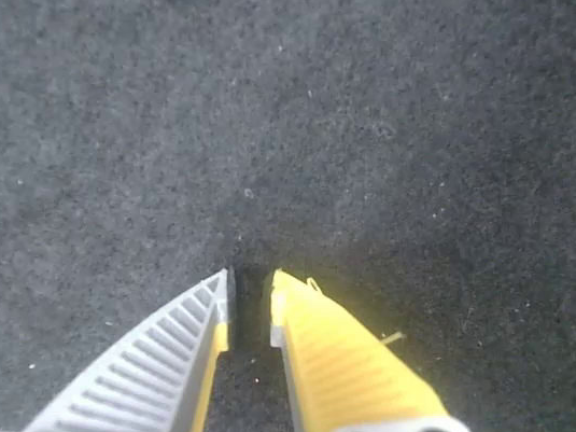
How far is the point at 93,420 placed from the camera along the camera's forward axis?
80 mm

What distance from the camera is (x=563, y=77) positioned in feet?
0.369

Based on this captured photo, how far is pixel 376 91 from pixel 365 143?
0.040ft

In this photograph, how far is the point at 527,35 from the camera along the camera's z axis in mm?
110

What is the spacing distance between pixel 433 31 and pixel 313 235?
5.3 centimetres

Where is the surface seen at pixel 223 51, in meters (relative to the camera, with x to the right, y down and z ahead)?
(-0.014, -0.037, 0.109)

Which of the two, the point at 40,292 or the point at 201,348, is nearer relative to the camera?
the point at 201,348

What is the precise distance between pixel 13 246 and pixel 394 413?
9.4 centimetres

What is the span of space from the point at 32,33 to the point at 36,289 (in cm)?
5.9

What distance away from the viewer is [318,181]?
0.381 feet

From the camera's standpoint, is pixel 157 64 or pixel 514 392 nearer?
pixel 157 64

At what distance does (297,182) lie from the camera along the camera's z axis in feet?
0.380

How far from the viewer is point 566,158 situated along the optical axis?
0.383ft

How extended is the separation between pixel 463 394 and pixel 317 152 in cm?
7.5

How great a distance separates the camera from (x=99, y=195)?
115 millimetres

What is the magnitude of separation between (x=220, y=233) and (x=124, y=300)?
2.9cm

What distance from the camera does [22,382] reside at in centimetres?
12.5

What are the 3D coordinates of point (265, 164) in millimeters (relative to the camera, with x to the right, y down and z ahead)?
(-5, -12, 115)

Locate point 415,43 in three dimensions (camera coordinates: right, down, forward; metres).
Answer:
(0.028, -0.038, 0.110)

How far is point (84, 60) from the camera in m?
0.108

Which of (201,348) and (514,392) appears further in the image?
(514,392)
